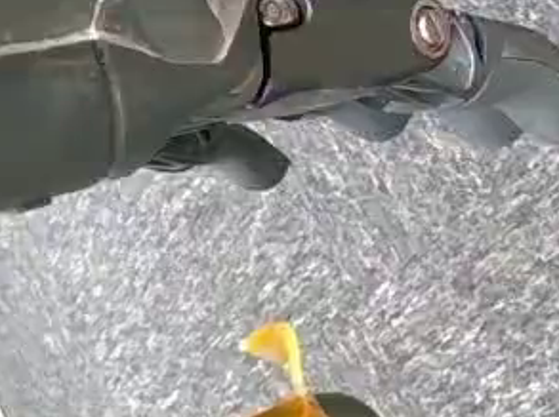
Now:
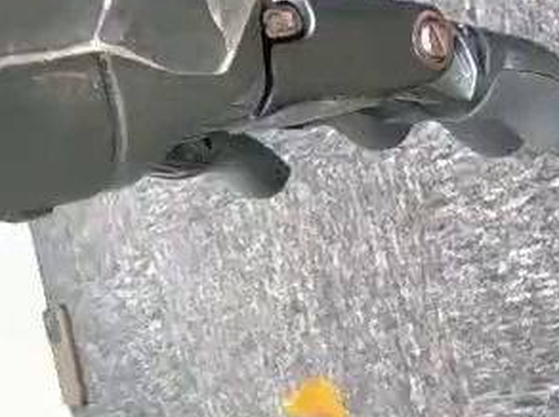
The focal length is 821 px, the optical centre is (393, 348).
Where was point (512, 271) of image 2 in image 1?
[487, 398]
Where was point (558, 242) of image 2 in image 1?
[518, 358]
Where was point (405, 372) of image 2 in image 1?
out of view
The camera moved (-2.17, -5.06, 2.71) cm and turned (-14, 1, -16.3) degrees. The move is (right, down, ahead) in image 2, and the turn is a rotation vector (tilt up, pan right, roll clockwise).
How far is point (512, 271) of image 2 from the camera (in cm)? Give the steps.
In image 1: (487, 398)
Lens distortion: small
Corrected for the turn = (487, 398) rotated by (14, -1, 16.3) degrees = (484, 221)
Disparity in y = 221 - 271 = -50 px
Pixels from centre = 221 - 348 = -127 px
Depth = (focal length * move down - pixels from centre * move ahead) / disparity = (821 * (-5.06) - (-127) * 2.71) / (-50) = (-4154.26 - (-344.17)) / (-50) = -3810.09 / (-50) = 76.2 cm
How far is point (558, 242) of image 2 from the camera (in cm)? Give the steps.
In image 1: (518, 358)
Lens distortion: small
Corrected for the turn = (518, 358) rotated by (14, -1, 16.3) degrees = (527, 191)
Disparity in y = 191 - 242 = -51 px
Pixels from centre = 191 - 348 = -157 px
Depth = (focal length * move down - pixels from centre * move ahead) / disparity = (821 * (-5.06) - (-157) * 2.71) / (-51) = (-4154.26 - (-425.47)) / (-51) = -3728.79 / (-51) = 73.1 cm
